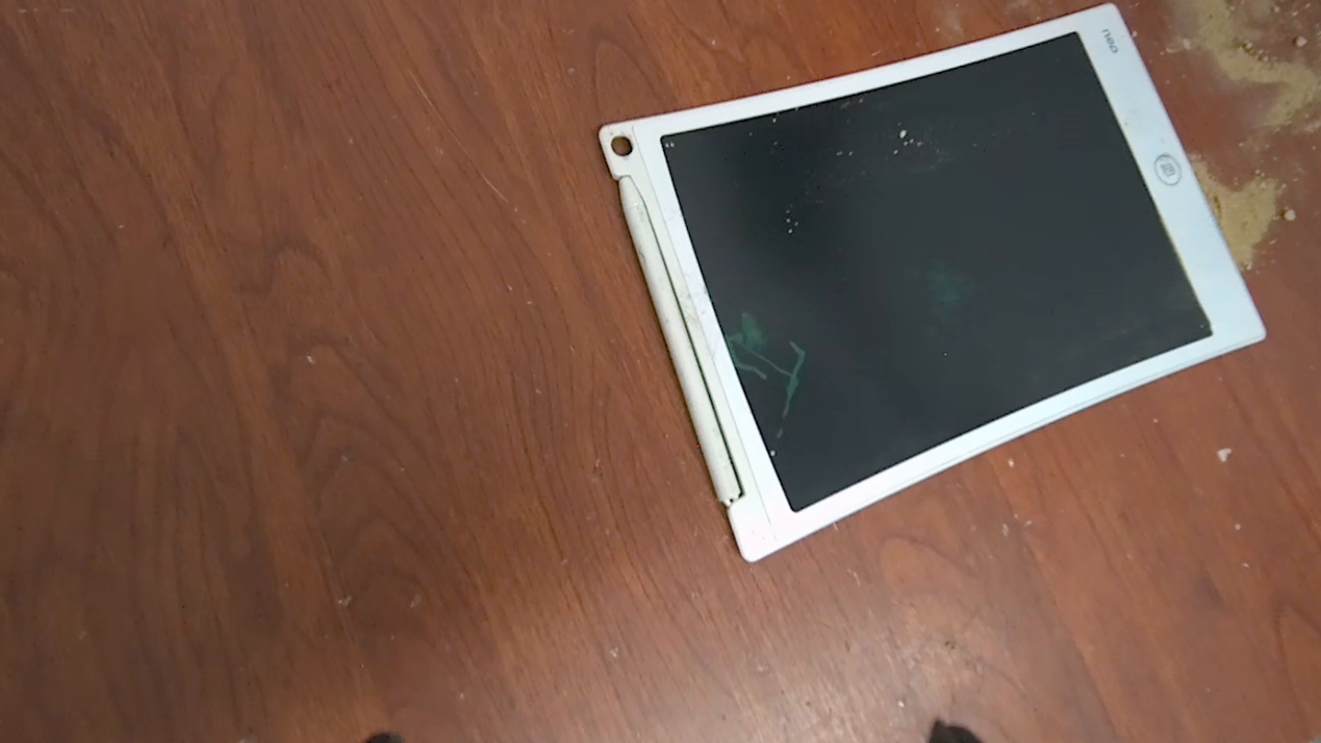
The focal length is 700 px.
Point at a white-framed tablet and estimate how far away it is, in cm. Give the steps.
Position in the image: (934, 278)
Opposite edges: (843, 76), (1004, 442)
Span in the image = √((1004 − 843)² + (442 − 76)²) = 400 px
Physical span ≈ 15.1 cm
Distance = focal length × physical span ÷ span in the image = 700 × 15.1 ÷ 400 = 26.4 cm
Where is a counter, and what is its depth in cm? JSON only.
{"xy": [122, 257], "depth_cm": 22.8}
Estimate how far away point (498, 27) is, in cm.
26.8
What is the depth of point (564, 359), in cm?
24.8
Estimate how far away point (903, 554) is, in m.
0.256
